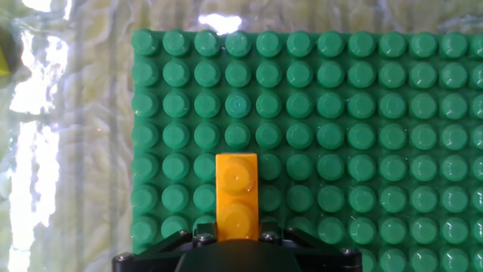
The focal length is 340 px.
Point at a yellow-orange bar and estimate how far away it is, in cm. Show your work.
Position in the image: (237, 165)
Opposite edges: (217, 197), (257, 196)
Apparent size = sqrt((257 - 217)^2 + (197 - 196)^2) = 40 px
True size ≈ 2.6 cm
Depth = focal length * true size / apparent size = 340 * 2.6 / 40 = 22.1 cm
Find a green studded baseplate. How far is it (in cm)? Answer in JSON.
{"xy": [352, 106], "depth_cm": 34.6}
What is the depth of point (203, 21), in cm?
40.9
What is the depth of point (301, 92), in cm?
34.8
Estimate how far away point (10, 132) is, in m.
0.40
